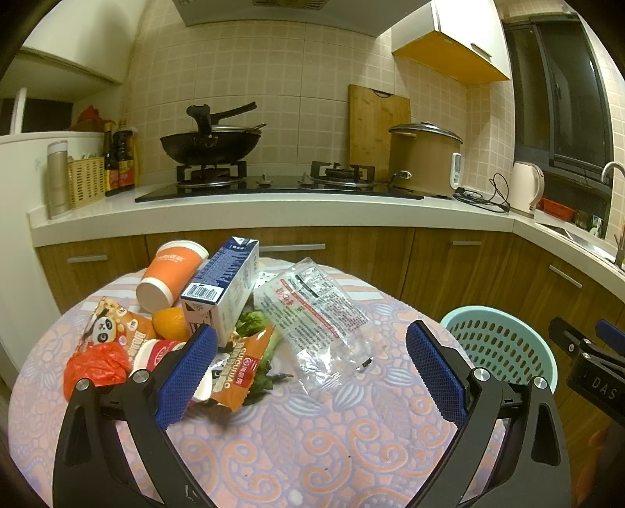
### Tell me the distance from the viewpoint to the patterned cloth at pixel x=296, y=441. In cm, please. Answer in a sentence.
The patterned cloth at pixel x=296, y=441 appears at a camera distance of 14.9 centimeters.

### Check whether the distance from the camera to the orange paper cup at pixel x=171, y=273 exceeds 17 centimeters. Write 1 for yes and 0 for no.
1

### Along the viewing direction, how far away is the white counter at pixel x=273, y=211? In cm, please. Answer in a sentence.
Relative to the camera, the white counter at pixel x=273, y=211 sits at a depth of 42.2 centimeters.

